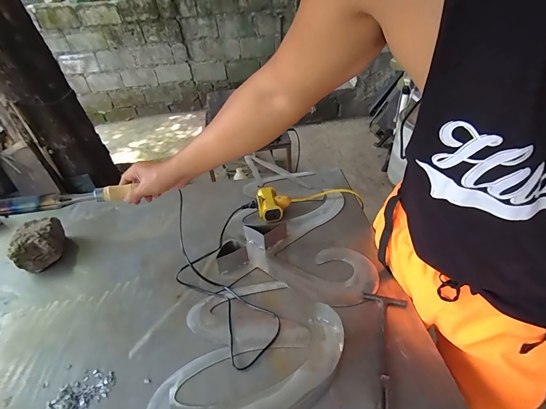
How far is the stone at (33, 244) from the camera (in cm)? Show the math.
Edges: (8, 246), (65, 246)
True size ≈ 13.0 cm
Size in pixels = 65 - 8 = 57 px
Focal length ≈ 290 px
Depth = focal length · true size / size in pixels = 290 · 13.0 / 57 = 66.1 cm
